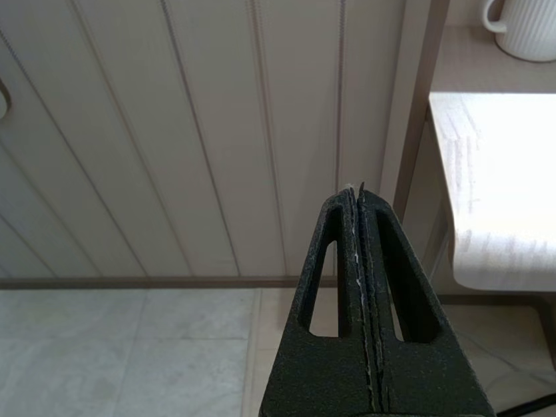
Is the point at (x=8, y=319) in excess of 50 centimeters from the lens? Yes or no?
Yes
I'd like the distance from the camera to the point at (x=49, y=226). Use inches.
38.9
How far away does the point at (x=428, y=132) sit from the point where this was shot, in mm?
463
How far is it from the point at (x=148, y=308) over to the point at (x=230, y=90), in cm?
64.2
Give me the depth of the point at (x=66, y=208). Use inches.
36.8
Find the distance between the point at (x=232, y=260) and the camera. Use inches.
40.7
